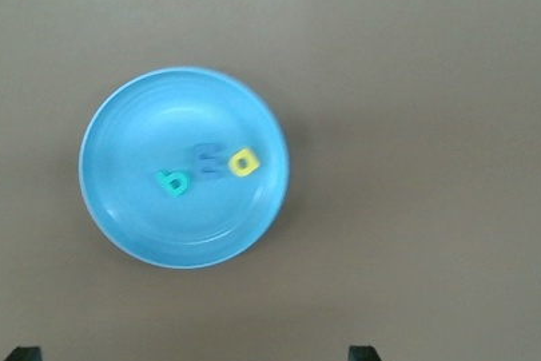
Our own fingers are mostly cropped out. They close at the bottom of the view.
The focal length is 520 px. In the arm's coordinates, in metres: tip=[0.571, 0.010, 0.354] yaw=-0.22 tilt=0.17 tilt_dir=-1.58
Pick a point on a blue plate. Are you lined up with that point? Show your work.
Blue plate: pixel (182, 163)
Going straight down, the gripper lands at: (206, 136)
Error right in the image ≈ -0.025 m
Error up in the image ≈ -0.026 m
Image right, in the arm's axes = (cos(yaw), sin(yaw)) = (cos(-0.22), sin(-0.22)) = (0.976, -0.218)
Image up, in the arm's axes = (-sin(yaw), cos(yaw)) = (0.218, 0.976)
Move = error right * image right + error up * image up = -0.025 * (0.976, -0.218) + (-0.026) * (0.218, 0.976) = (-0.030, -0.020) m
Goal = tip + move = (0.571, 0.010) + (-0.030, -0.020) = (0.541, -0.010) m
Length of the move = sqrt((-0.030)^2 + (-0.020)^2) = 0.036 m
Lined up (within 0.02 m)? 0.036 >= 0.02, so no
